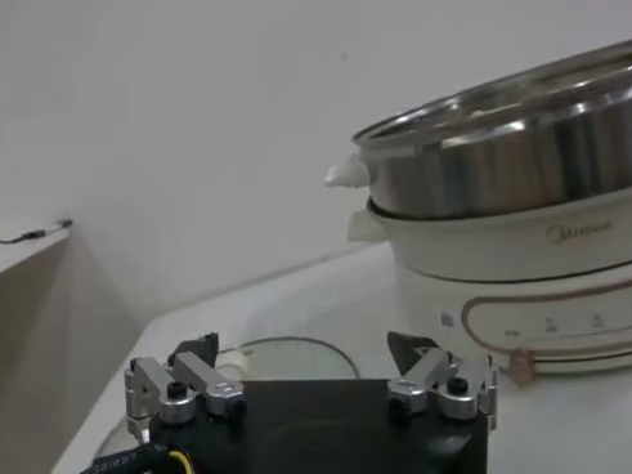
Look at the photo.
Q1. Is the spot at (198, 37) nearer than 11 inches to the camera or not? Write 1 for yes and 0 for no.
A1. 0

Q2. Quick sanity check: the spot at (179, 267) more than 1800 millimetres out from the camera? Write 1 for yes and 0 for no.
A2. 0

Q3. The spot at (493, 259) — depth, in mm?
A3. Around 329 millimetres

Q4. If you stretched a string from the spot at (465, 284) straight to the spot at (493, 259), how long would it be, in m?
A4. Around 0.034 metres

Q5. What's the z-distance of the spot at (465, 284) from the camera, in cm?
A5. Around 35.3 centimetres

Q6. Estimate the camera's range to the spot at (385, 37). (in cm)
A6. Around 68.5 centimetres

